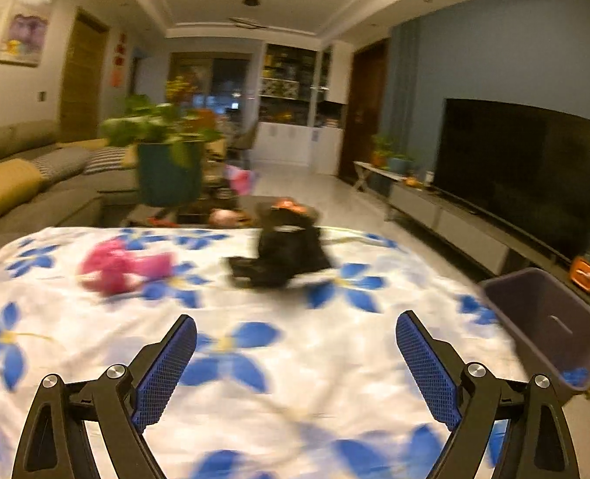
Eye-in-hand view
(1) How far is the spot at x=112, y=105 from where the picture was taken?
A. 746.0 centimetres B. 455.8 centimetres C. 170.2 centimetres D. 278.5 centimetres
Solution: D. 278.5 centimetres
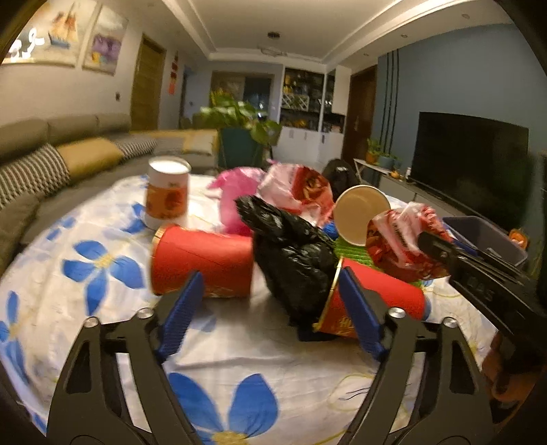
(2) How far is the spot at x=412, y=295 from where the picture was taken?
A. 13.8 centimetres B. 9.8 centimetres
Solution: A. 13.8 centimetres
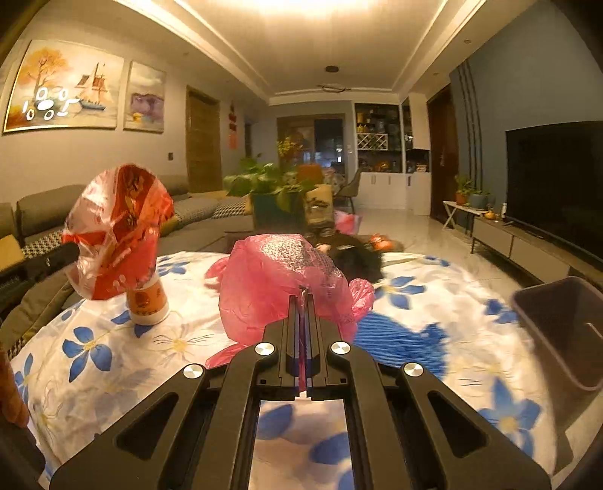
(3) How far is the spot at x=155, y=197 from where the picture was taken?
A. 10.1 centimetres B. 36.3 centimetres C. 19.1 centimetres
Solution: C. 19.1 centimetres
